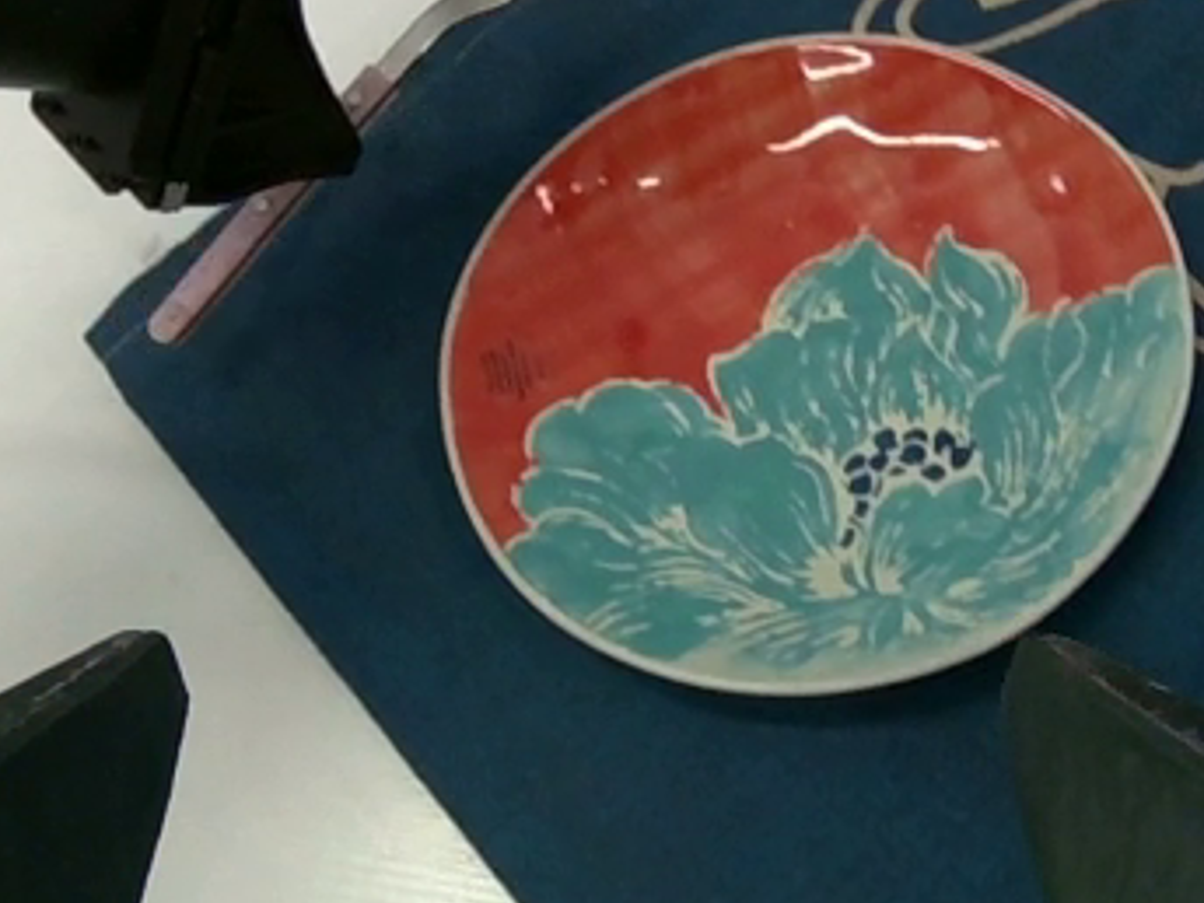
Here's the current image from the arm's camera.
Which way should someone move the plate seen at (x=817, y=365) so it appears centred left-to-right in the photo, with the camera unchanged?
Left

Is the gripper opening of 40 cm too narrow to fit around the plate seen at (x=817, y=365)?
No

